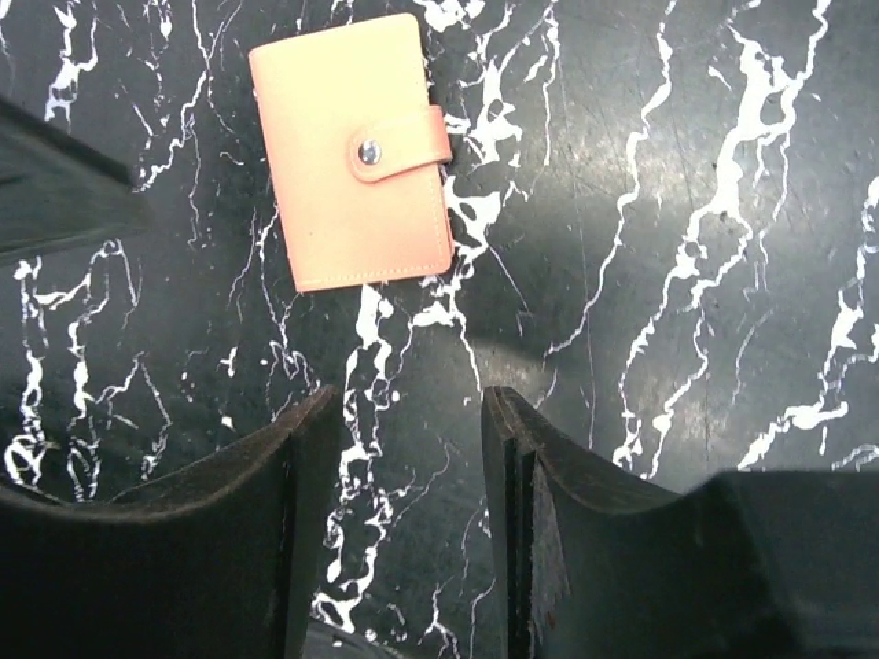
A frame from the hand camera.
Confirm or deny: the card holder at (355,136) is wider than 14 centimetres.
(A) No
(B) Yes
(A)

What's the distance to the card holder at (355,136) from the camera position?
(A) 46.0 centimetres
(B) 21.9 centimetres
(B)

